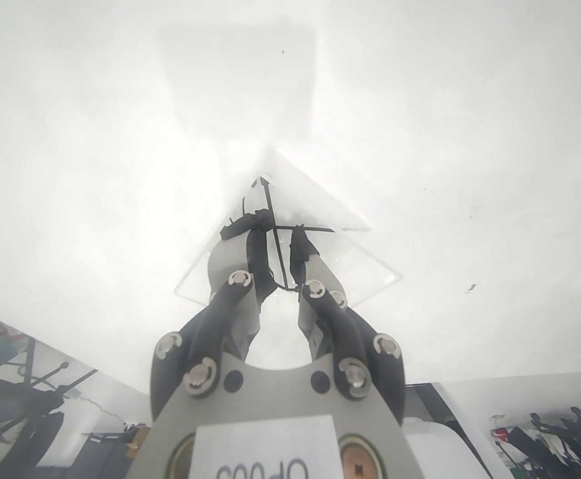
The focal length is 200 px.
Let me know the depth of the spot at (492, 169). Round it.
The depth of the spot at (492, 169) is 5 inches.
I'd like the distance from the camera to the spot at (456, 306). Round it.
Relative to the camera, the spot at (456, 306) sits at a depth of 7 inches.
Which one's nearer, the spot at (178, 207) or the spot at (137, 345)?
Of the spot at (178, 207) and the spot at (137, 345), the camera is closer to the spot at (178, 207).
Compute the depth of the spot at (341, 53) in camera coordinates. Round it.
The camera sees the spot at (341, 53) at a depth of 4 inches.
